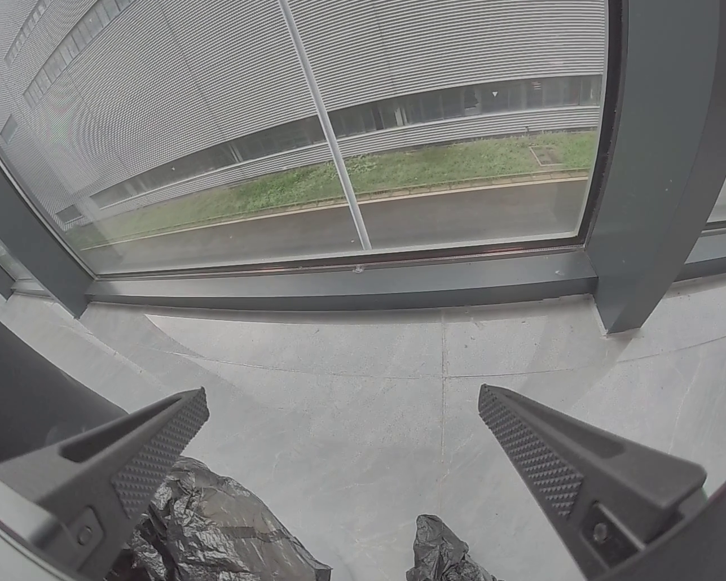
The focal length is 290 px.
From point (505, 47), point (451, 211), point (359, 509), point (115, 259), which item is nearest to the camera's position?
point (505, 47)

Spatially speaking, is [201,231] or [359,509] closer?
[359,509]

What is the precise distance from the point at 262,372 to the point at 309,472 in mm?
190

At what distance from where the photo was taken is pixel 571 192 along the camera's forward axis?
38.1 centimetres

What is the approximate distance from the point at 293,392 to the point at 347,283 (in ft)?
0.67

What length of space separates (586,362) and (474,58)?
16.92 inches

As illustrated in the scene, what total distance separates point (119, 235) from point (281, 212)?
49.5cm

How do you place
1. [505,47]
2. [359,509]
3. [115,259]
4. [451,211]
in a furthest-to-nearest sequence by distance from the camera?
[115,259] → [451,211] → [359,509] → [505,47]

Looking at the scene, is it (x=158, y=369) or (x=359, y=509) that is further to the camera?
(x=158, y=369)

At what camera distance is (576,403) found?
341mm

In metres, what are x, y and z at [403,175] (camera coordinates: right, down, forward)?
(0.062, -0.168, 0.409)

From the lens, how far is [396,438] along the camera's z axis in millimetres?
386

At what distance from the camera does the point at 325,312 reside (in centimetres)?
54.2

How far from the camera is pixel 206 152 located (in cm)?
40.7

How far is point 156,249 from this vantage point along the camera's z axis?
2.034 ft

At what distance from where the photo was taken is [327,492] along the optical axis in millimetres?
359

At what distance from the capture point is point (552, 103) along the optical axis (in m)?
0.29

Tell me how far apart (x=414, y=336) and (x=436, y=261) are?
0.13 meters

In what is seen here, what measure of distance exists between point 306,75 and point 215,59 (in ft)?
0.44

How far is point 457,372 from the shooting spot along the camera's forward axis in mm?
419

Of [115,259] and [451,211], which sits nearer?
[451,211]

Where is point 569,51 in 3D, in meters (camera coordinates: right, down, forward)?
(0.257, -0.270, 0.236)

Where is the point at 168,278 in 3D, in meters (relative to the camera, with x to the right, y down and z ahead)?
(-0.500, -0.019, 0.662)
